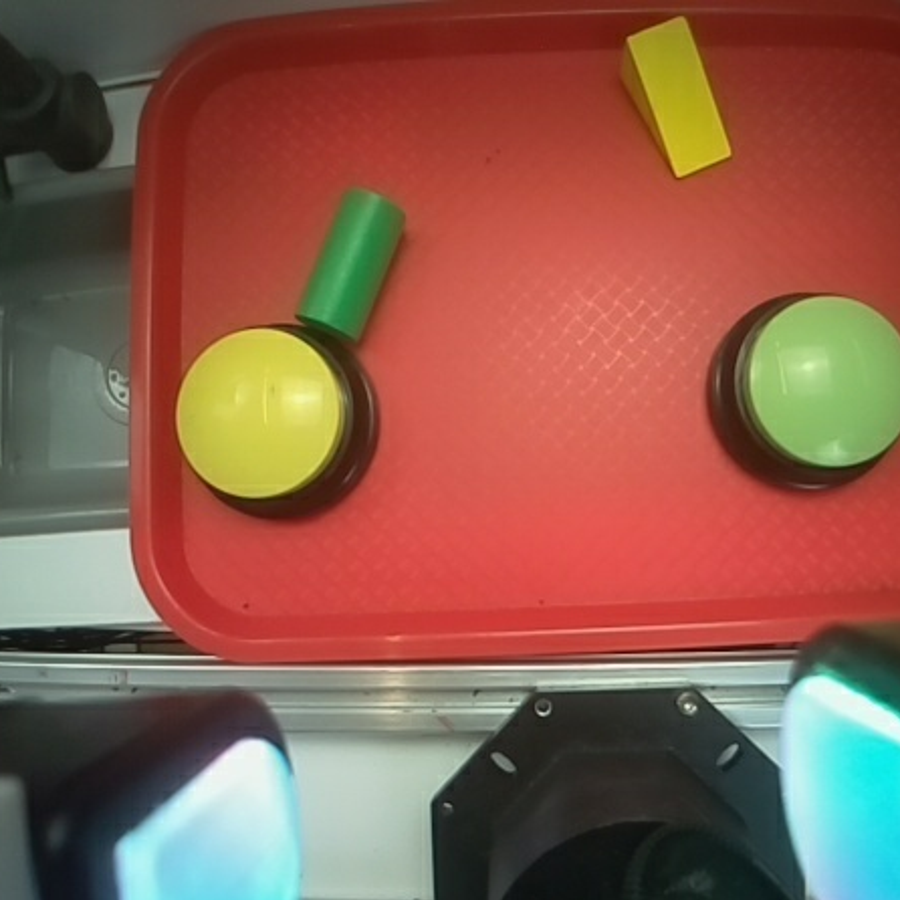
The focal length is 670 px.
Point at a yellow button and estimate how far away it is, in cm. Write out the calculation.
Location: (263, 402)
Edge pixels: (178, 413), (346, 413)
Span in the image = 346 - 178 = 168 px
True span: about 7.3 cm
Depth = focal length * true span / span in the image = 670 * 7.3 / 168 = 29.1 cm
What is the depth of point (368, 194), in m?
0.294
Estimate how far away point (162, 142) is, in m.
0.311
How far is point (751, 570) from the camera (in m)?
0.313
